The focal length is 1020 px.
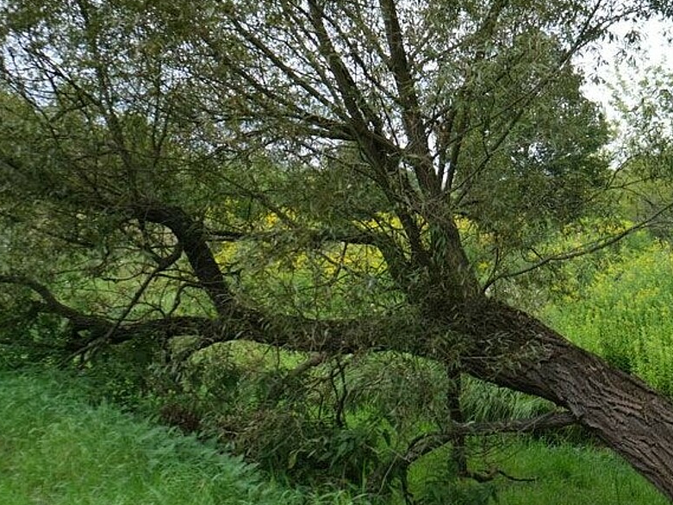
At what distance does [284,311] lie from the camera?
7060 millimetres

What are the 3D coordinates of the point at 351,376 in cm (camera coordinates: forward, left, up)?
(722, -11, -86)

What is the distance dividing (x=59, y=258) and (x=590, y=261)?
4.08 m

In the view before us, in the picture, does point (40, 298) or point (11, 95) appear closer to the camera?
point (11, 95)

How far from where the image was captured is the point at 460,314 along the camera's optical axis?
23.0ft

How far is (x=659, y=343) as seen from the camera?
36.6ft

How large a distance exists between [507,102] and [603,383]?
6.98 feet

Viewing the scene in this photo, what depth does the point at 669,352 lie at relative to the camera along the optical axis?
10848 millimetres

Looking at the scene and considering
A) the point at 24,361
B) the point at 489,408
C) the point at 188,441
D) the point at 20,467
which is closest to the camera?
the point at 20,467

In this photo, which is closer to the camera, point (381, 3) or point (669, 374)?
point (381, 3)

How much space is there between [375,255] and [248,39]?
1.72m

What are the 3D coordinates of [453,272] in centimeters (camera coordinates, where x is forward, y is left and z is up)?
(691, -80, -14)

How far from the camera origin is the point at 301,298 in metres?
7.04

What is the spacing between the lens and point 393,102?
6.77m

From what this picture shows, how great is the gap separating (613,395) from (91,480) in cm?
354

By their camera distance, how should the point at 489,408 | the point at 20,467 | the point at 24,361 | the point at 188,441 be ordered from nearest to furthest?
the point at 20,467, the point at 188,441, the point at 24,361, the point at 489,408

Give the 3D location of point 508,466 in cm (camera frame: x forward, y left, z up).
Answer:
(966, -163, -201)

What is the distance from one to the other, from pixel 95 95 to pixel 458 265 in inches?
111

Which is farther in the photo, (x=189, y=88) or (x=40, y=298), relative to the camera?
(x=40, y=298)

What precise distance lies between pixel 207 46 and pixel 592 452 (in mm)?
5855

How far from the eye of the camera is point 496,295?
7458mm

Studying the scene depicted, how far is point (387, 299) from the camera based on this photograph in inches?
274

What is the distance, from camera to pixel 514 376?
7268mm
